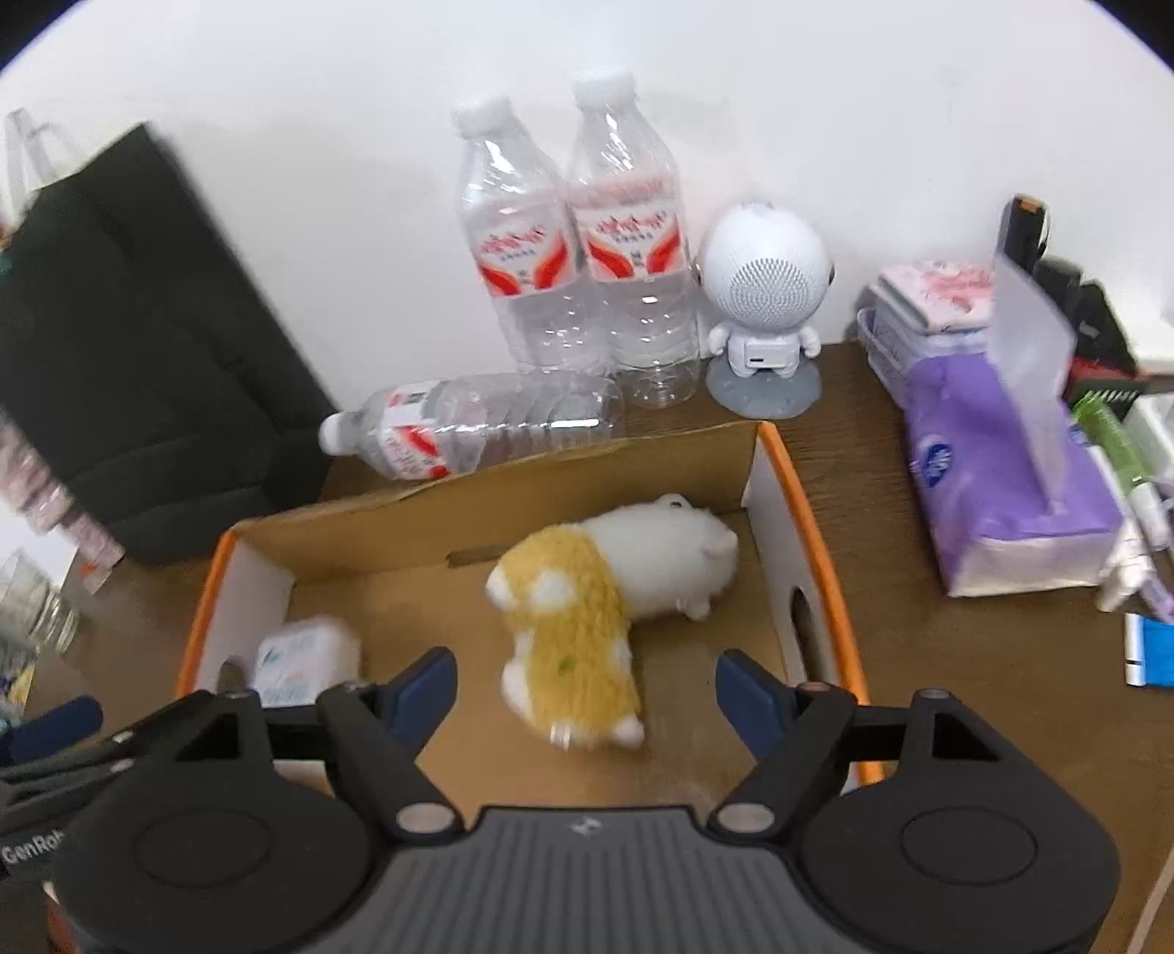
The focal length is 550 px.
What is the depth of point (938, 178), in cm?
25.9
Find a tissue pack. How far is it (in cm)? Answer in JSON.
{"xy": [1004, 534], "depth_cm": 19.6}
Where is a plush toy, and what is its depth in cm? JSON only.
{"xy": [572, 588], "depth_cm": 23.9}
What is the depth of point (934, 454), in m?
0.257
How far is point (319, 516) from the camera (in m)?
0.292
